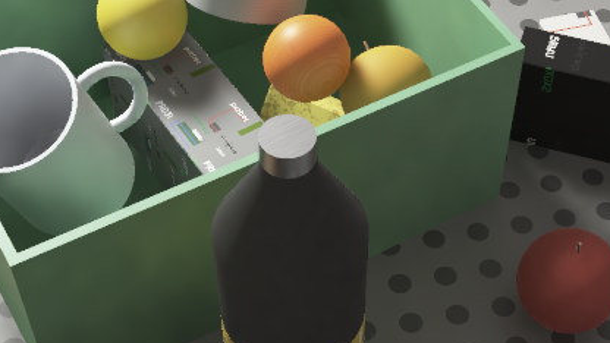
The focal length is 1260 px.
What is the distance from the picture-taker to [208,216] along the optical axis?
83.3 cm

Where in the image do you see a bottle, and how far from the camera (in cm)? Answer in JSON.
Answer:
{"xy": [292, 307], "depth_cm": 68.7}

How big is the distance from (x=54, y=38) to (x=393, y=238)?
12.17 inches

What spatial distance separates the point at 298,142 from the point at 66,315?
26.6cm

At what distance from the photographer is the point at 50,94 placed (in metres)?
0.90

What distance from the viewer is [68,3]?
991mm

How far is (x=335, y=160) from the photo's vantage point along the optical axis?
0.86 m

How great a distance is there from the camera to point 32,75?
2.875 ft

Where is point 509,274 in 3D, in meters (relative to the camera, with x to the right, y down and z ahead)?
(0.158, 0.080, 0.965)

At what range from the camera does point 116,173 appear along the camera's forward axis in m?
0.89

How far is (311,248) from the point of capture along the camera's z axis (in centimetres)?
66.9

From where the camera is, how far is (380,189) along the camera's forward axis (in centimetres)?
91.7

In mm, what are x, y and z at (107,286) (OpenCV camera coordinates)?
(-129, 75, 831)
